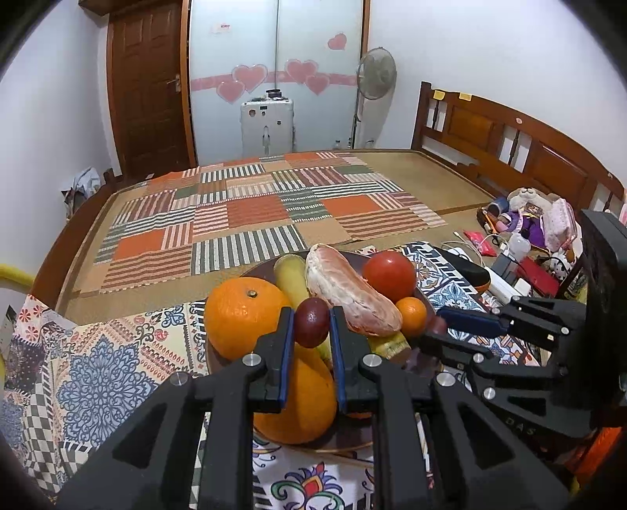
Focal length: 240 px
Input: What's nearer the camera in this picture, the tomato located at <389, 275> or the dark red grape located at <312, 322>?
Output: The dark red grape.
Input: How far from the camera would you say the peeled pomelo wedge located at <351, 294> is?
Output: 0.152 m.
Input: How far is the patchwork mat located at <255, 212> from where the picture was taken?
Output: 0.723 m.
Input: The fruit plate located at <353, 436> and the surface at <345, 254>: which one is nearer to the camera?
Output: The fruit plate located at <353, 436>.
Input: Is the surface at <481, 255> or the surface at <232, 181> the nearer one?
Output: The surface at <481, 255>.
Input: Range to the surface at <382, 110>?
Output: 1.695 m.
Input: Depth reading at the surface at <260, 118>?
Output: 1.411 m.
